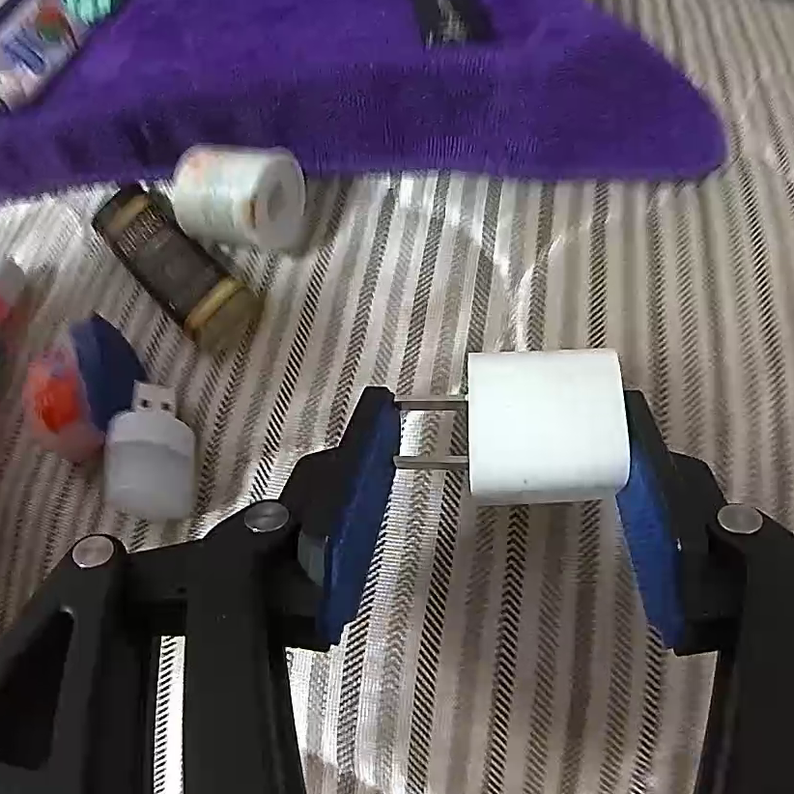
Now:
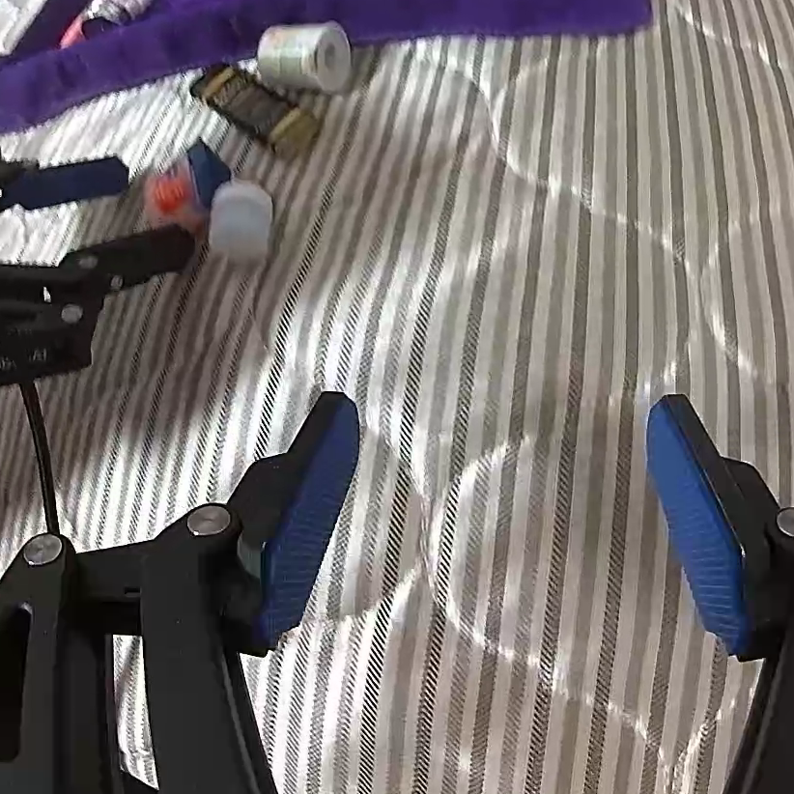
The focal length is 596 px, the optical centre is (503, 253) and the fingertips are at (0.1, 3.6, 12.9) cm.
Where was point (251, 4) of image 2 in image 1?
[166, 110]
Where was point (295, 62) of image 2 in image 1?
[223, 209]
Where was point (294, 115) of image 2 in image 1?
[223, 289]
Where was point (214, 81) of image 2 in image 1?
[123, 212]
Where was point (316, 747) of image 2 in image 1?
out of view
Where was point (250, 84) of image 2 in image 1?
[167, 227]
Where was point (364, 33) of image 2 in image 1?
[325, 162]
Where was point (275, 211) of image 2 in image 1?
[199, 445]
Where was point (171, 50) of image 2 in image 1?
[70, 159]
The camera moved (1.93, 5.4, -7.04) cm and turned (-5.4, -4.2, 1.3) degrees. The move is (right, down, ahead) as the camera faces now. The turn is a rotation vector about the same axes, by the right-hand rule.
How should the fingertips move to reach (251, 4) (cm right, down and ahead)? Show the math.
Same point in image 1: (166, 110)
Lens distortion: too large to triangulate
Depth by eye ≈ 23.6 cm
Right of the camera ≈ -11.5 cm
Down from the camera ≈ -11.3 cm
From the fingertips = (right, down, depth) − fingertips = (-11.5, -11.3, 23.6) − (0.1, 3.6, 12.9) = (-11.6, -14.9, 10.7) cm
Between the fingers? no
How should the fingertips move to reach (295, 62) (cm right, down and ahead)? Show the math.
Same point in image 1: (223, 209)
Lens distortion: too large to triangulate
Depth by eye ≈ 22.7 cm
Right of the camera ≈ -8.7 cm
Down from the camera ≈ -7.9 cm
From the fingertips = (right, down, depth) − fingertips = (-8.7, -7.9, 22.7) − (0.1, 3.6, 12.9) = (-8.8, -11.5, 9.8) cm
Between the fingers? no
